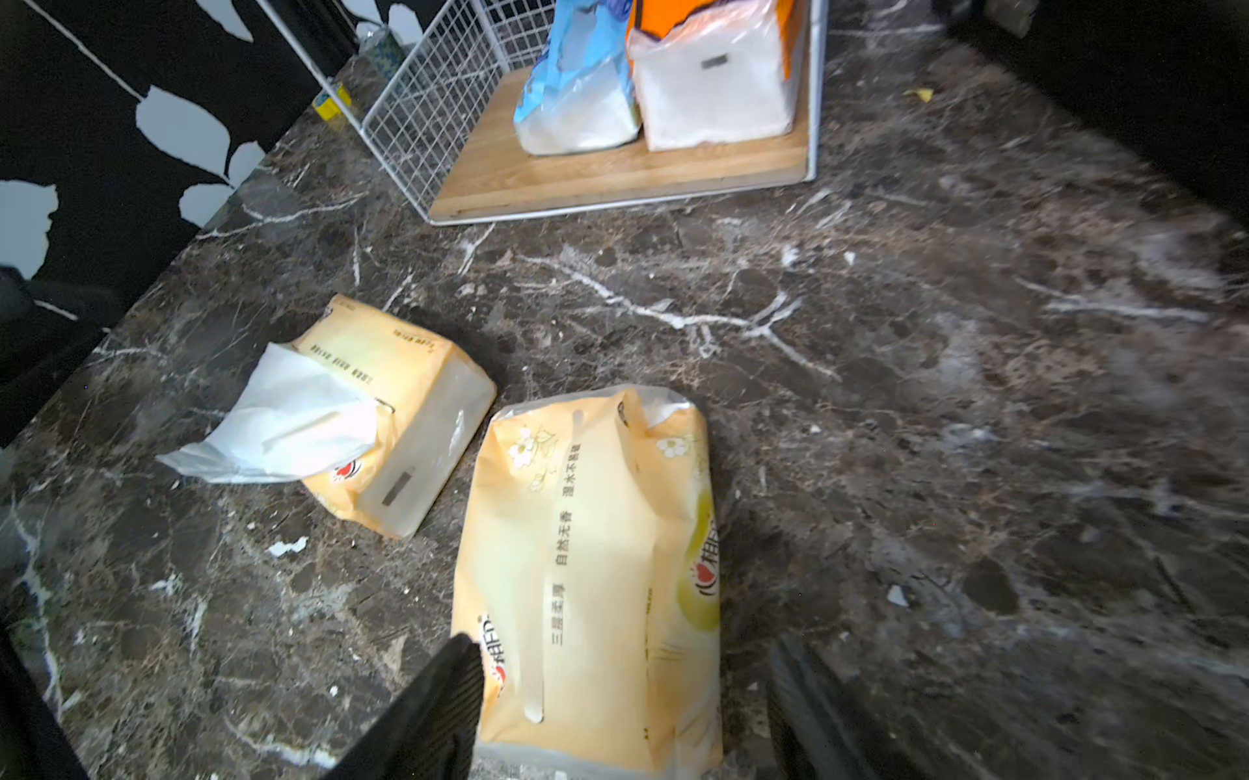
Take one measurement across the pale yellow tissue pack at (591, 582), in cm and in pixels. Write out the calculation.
Physical span ~ 9.5 cm
Edges: (454, 585), (718, 581)
Span in the image = sqrt((718 - 454)**2 + (585 - 581)**2) = 264 px
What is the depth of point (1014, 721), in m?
0.137
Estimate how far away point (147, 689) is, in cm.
25.2
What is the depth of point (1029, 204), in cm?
21.3
